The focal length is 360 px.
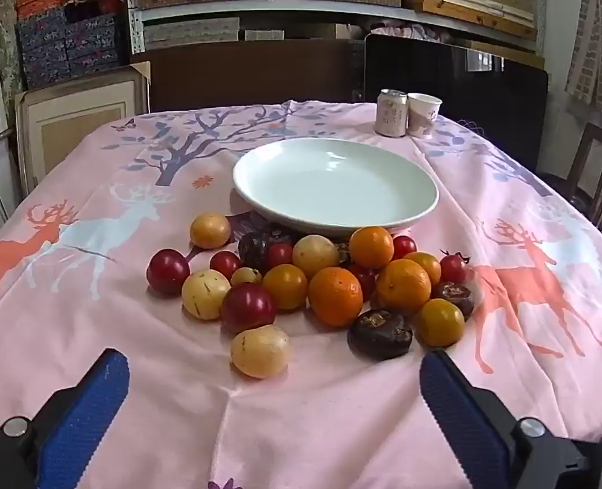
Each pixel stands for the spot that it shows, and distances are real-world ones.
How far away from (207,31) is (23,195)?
111.8cm

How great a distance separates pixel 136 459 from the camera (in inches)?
6.56

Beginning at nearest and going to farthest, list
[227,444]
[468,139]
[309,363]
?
1. [227,444]
2. [309,363]
3. [468,139]

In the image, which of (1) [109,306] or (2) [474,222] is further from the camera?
(2) [474,222]

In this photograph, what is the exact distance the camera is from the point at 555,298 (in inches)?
11.88

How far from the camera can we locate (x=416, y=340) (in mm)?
263

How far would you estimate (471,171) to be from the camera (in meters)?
0.542

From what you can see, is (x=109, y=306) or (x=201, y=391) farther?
(x=109, y=306)

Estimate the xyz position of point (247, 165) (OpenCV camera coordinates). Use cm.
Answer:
(-7.0, -10.5, 45.9)

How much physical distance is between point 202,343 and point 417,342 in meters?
0.166

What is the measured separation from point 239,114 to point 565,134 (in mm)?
1606

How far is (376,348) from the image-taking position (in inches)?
9.70

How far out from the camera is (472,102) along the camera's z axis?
1351 mm

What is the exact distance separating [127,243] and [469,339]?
0.351 meters

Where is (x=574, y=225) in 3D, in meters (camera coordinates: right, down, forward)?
(0.414, -0.032, 0.418)

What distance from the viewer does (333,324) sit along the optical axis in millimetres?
269

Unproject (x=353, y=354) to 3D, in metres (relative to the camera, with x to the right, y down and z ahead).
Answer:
(0.040, 0.082, 0.255)

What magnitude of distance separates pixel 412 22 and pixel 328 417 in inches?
65.01

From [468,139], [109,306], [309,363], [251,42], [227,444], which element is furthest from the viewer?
[251,42]

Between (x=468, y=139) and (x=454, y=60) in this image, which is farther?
(x=454, y=60)

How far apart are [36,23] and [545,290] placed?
1.924m

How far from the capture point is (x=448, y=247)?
37.2 centimetres

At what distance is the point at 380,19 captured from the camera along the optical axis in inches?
51.81
